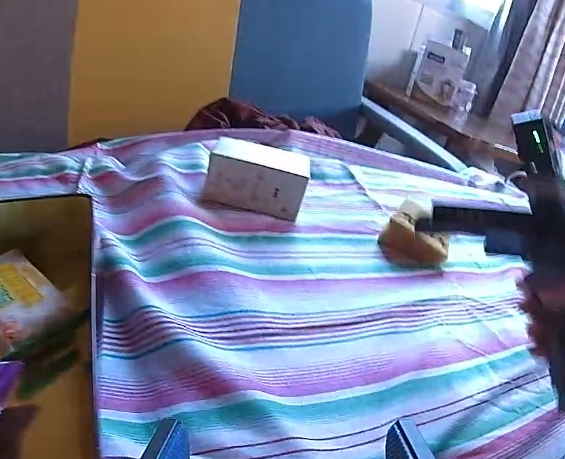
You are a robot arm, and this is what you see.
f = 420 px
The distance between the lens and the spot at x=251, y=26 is 940 mm.
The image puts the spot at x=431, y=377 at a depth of 266 mm.
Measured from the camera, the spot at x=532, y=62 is 1403 mm away.
